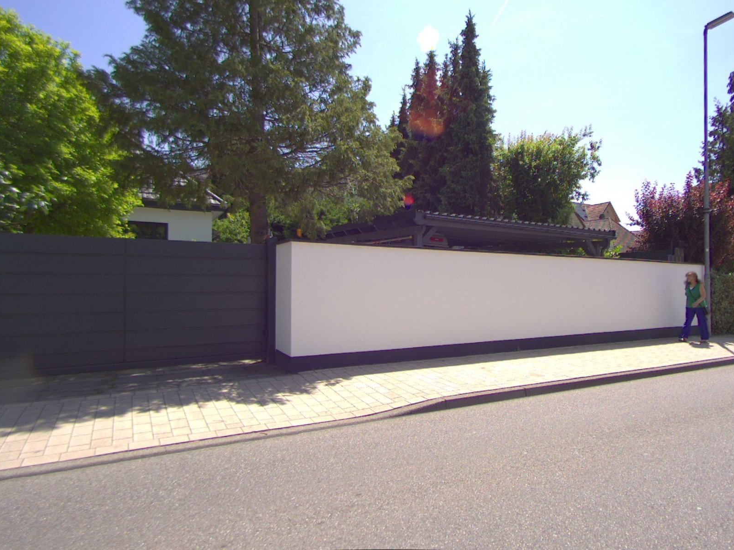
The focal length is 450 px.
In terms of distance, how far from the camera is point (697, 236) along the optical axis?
12360mm

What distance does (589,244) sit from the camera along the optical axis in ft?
37.4

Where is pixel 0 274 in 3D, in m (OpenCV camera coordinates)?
(-4.49, -0.01, 5.79)

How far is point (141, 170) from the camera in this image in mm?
7226

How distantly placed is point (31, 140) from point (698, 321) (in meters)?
16.6

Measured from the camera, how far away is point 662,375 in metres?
7.22

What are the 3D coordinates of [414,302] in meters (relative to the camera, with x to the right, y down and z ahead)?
(0.81, 0.44, 7.58)

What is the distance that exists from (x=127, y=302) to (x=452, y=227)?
6.60m

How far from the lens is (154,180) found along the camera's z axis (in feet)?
23.8

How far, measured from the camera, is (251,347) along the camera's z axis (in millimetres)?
7150

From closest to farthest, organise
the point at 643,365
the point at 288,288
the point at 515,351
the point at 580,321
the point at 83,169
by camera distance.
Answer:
1. the point at 288,288
2. the point at 643,365
3. the point at 515,351
4. the point at 580,321
5. the point at 83,169

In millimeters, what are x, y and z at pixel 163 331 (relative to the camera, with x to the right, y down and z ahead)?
(-2899, 769, 6607)

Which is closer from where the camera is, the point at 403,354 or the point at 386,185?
the point at 403,354

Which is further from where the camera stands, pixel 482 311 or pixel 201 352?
pixel 482 311

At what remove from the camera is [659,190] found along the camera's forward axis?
1349cm

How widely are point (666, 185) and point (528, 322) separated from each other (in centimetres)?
761

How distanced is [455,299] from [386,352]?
5.40 ft

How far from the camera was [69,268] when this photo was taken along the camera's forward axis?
20.2 ft

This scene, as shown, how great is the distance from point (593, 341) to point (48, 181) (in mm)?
13296

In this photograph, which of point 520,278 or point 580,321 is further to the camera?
point 580,321

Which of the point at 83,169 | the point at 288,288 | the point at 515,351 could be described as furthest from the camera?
the point at 83,169

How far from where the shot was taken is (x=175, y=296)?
6.71m

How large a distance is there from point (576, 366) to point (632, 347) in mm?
2723
